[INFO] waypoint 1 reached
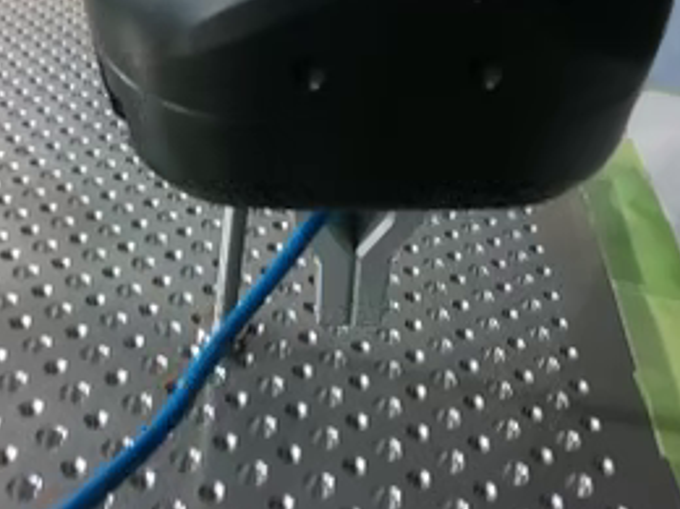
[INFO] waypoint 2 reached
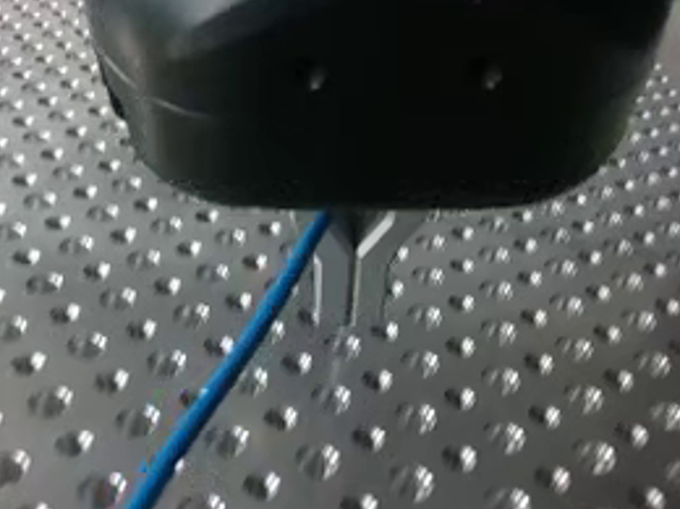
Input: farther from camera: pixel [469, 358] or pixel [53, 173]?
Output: pixel [53, 173]
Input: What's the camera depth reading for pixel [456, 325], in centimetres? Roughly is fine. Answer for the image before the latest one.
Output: 32 cm
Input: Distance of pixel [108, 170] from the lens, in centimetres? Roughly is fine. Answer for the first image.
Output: 38 cm
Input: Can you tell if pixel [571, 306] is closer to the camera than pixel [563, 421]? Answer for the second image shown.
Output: nope
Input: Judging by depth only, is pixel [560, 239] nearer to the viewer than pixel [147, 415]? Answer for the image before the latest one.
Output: nope
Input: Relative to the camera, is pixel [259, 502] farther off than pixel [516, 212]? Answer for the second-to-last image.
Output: nope
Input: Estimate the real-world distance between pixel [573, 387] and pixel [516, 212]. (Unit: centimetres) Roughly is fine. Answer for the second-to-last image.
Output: 14 cm
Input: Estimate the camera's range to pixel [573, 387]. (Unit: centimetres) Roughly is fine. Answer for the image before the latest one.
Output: 29 cm
